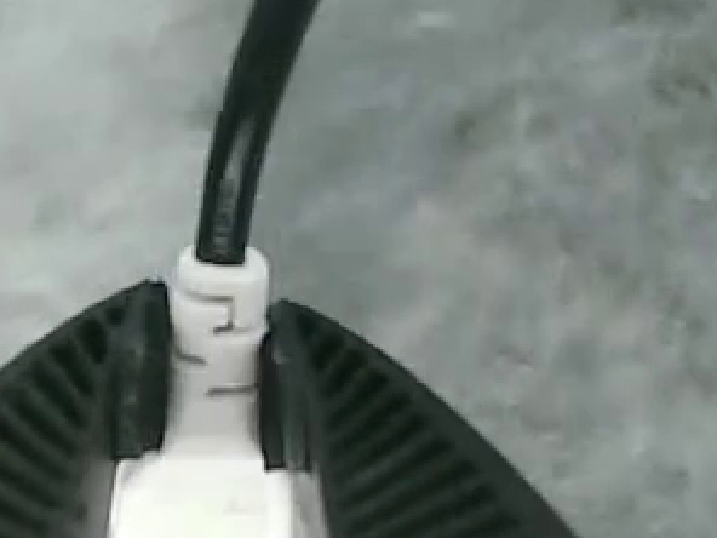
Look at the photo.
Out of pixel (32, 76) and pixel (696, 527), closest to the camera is pixel (32, 76).
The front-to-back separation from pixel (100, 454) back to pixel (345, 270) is 55 mm.
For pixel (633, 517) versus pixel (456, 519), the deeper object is pixel (633, 517).
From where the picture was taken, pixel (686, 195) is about 156 mm away.
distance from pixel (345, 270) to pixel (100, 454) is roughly 62 mm
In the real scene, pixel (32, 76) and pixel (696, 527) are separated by 115 mm, point to point.
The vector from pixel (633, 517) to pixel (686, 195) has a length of 48 mm.
